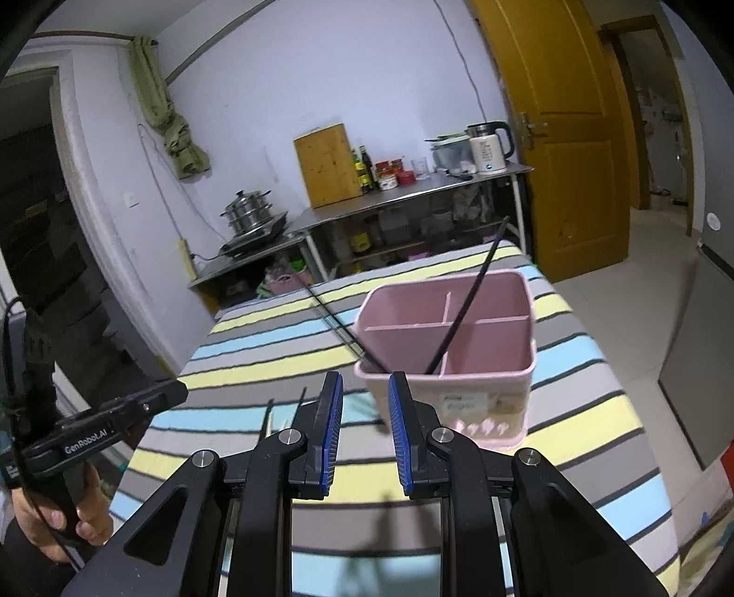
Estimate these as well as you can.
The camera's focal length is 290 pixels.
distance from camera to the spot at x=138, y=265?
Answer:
106.0 cm
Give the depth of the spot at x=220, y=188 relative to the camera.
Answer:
159.2 cm
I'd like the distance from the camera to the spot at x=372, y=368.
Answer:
25.7 cm
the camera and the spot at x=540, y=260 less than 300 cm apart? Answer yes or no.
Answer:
yes
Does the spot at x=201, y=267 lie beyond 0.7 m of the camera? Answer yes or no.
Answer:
yes
